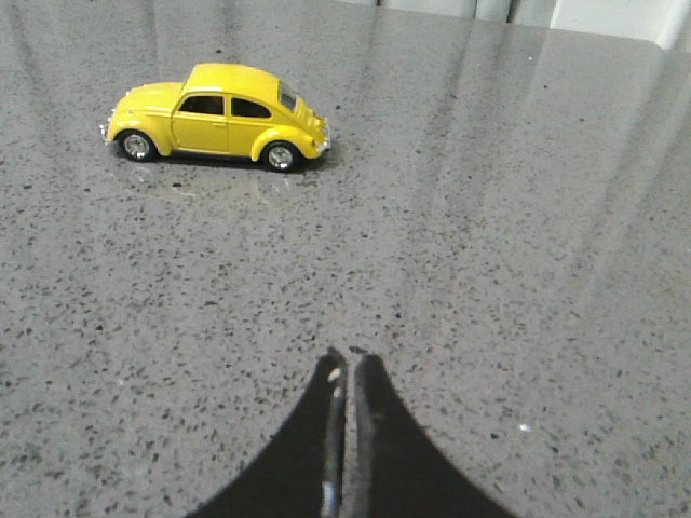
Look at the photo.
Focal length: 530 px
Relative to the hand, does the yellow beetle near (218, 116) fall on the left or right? Left.
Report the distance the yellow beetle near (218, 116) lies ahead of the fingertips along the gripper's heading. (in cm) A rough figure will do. 16 cm.
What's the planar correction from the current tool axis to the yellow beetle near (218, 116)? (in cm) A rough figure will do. 6 cm to the left, 4 cm up.
